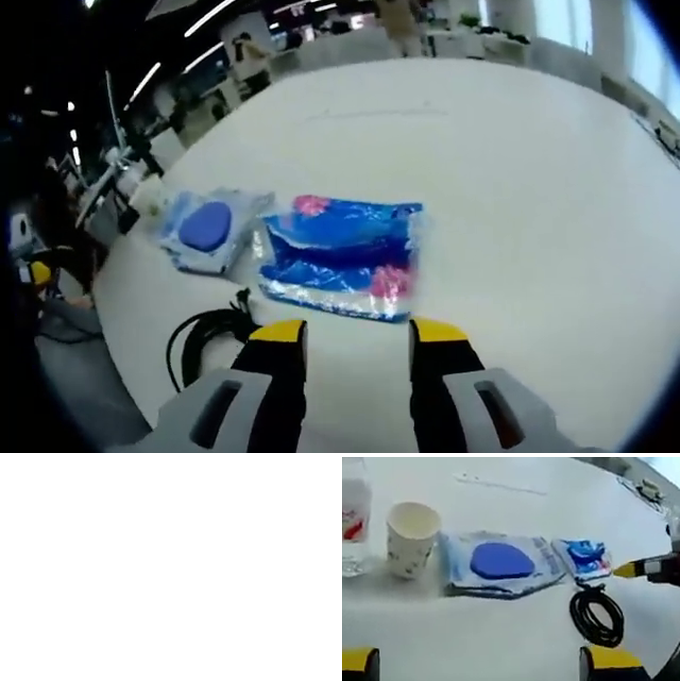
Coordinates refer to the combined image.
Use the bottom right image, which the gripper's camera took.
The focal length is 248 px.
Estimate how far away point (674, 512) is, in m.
1.289
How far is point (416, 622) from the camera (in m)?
0.264
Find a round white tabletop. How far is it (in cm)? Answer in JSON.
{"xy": [485, 661], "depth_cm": 25.1}
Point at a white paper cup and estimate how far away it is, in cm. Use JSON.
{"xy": [412, 539], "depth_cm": 25.6}
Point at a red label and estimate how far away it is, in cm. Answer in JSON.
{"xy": [347, 507], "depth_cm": 21.6}
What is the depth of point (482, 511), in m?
0.507
